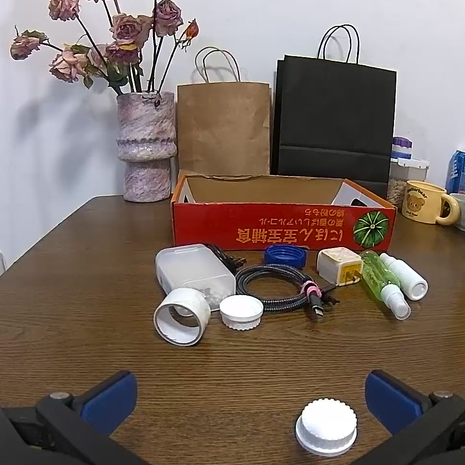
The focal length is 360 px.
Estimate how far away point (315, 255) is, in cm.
50.4
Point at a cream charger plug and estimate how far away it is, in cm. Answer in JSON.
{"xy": [340, 265], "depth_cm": 40.8}
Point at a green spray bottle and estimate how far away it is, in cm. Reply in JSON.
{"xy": [384, 284], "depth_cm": 38.0}
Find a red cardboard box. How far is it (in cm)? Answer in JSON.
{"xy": [283, 227], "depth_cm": 49.6}
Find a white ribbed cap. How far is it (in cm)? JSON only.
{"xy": [326, 427], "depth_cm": 21.1}
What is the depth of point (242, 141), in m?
0.739
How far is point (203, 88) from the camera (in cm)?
70.5
